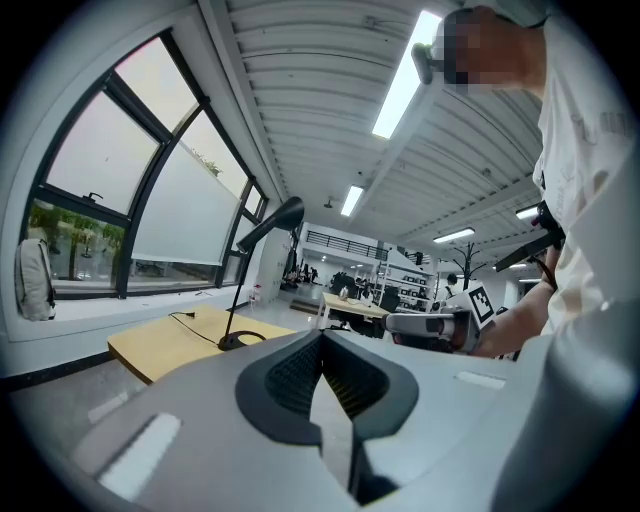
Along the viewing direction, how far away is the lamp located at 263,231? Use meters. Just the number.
0.52
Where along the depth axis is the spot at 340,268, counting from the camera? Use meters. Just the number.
5.20
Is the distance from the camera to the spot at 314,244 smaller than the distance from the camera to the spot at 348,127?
No
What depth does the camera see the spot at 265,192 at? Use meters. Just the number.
3.25
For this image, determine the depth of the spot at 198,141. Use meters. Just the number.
1.23
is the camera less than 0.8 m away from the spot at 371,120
No
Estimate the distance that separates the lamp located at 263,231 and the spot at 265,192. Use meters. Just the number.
3.23
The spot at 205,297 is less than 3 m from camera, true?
Yes
